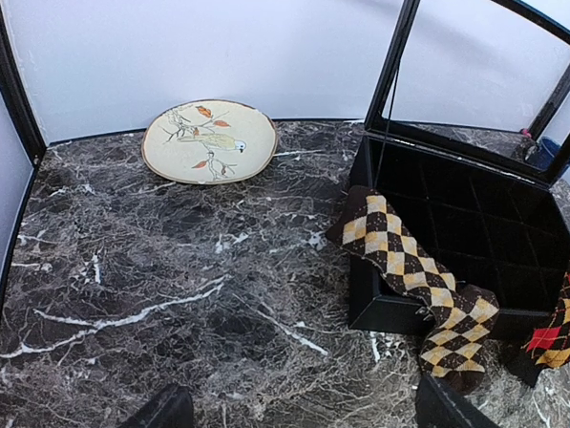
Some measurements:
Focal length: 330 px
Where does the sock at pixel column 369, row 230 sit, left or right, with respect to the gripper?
right
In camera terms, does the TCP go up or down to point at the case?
up
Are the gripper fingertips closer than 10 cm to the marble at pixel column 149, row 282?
nope
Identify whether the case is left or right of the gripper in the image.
right
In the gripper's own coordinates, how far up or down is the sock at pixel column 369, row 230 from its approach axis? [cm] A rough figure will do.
down 5 cm
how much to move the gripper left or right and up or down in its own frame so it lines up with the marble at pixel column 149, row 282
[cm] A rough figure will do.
left 17 cm / down 10 cm
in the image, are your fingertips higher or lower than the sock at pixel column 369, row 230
lower
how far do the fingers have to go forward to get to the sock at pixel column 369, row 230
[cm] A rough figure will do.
23 cm
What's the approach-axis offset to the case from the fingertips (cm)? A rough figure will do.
38 cm
